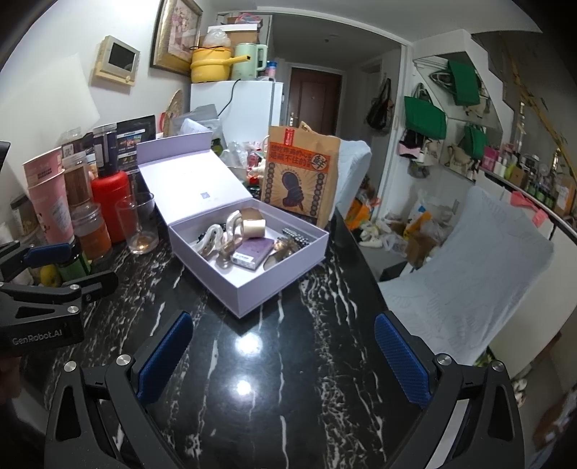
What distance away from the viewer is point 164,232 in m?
0.471

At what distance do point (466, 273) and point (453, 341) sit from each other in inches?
9.25

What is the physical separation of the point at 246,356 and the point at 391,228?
217.8cm

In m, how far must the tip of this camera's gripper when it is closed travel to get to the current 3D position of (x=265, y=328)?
0.182

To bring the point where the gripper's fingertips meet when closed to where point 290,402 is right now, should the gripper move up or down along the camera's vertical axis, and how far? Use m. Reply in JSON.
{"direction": "down", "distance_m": 0.138}

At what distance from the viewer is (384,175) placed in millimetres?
1908

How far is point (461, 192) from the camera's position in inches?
62.92

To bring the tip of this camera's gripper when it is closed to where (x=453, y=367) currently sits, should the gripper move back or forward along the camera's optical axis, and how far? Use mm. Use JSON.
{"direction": "back", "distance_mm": 73}

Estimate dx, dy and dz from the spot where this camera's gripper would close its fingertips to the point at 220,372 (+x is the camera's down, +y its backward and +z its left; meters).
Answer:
(0.114, -0.098, 0.077)

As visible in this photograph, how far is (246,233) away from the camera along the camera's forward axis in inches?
16.98

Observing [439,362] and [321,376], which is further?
[321,376]

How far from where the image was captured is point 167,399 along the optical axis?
18.3 cm

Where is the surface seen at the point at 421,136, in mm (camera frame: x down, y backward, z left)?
(-985, -1542, -1234)

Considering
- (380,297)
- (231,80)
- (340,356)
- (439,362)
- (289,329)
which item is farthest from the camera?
(231,80)

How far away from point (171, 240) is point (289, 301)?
0.846ft

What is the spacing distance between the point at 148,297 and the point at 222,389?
0.196m

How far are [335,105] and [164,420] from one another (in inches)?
168.10

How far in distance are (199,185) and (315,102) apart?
3.757 metres

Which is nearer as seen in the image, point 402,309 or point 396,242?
point 402,309

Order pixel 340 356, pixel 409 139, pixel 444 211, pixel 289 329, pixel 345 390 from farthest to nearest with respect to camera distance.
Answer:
pixel 444 211 → pixel 409 139 → pixel 289 329 → pixel 340 356 → pixel 345 390

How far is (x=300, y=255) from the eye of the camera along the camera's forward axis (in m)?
0.361

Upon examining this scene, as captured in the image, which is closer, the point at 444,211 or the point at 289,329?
the point at 289,329

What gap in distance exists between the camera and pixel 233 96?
0.953 m

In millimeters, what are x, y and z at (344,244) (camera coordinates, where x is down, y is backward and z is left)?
(-4, -498, -139)

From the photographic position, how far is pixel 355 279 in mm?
397

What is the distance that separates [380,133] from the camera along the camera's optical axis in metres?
2.016

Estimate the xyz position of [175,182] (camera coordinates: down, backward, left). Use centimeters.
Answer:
(-14.6, -45.1, 24.9)
